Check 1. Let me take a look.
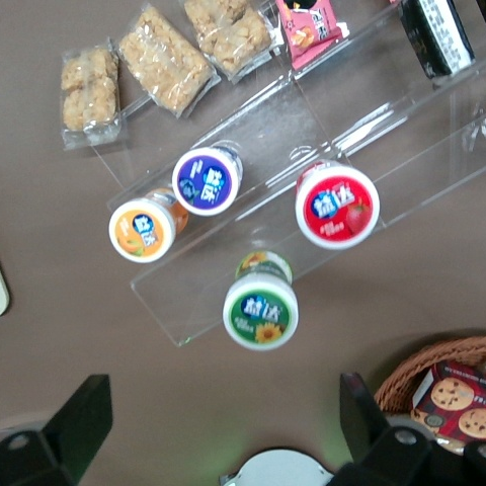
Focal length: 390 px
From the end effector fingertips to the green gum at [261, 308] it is 4.9 inches.
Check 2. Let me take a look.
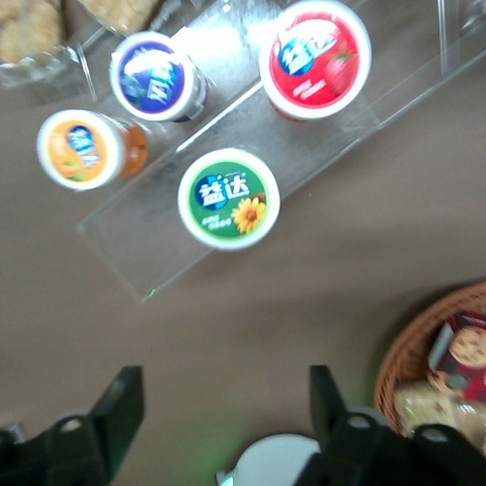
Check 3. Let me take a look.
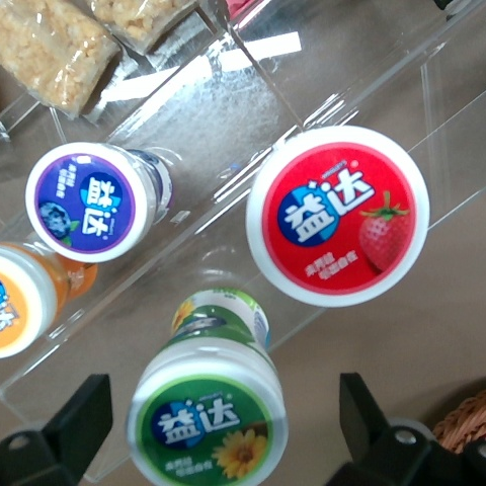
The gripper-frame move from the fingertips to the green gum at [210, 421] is 0.2 inches left, 0.1 inches down and 1.1 inches back.
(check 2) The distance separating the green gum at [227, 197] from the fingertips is 3.8 inches.
